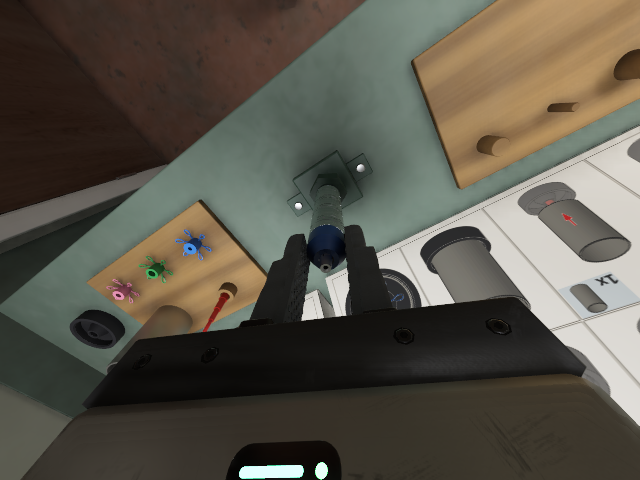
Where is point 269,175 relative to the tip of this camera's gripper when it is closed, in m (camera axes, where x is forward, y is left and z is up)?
(0.119, 0.063, 0.077)

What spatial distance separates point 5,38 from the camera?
748mm

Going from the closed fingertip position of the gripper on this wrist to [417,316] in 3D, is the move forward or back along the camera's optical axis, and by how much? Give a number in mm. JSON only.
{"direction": "back", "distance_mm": 93}

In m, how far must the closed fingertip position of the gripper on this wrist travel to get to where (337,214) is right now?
0.029

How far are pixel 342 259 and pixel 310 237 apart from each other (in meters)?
0.024

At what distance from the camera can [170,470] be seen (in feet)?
0.135

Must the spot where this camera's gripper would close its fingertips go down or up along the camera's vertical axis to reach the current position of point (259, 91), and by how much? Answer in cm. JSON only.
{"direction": "up", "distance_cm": 15.0}

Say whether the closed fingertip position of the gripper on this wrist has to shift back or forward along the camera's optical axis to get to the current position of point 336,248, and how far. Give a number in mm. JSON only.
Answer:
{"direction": "back", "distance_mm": 18}

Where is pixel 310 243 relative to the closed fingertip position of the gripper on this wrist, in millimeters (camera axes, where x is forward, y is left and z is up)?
(-13, 10, 0)

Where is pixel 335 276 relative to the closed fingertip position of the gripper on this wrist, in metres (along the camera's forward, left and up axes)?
(0.172, -0.017, -0.049)

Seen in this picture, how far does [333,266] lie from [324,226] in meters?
0.027

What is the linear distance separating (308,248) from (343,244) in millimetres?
21

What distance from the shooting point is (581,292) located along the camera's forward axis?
200 millimetres

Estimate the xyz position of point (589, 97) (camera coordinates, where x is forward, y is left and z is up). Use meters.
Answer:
(0.216, -0.249, 0.132)

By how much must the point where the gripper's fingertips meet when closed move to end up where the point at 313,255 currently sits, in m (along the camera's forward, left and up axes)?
(-0.017, 0.008, -0.007)

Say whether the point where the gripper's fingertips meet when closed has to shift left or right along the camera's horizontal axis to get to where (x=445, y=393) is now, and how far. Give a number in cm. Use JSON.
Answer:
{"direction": "right", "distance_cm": 1.9}

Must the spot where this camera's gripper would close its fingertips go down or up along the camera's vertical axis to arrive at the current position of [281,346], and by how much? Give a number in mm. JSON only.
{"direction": "down", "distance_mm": 26}

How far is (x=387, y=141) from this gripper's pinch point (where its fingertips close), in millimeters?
159

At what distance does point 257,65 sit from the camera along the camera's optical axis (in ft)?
3.009

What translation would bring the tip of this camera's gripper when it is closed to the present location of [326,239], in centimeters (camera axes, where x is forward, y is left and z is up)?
(-1.7, 0.1, 0.2)
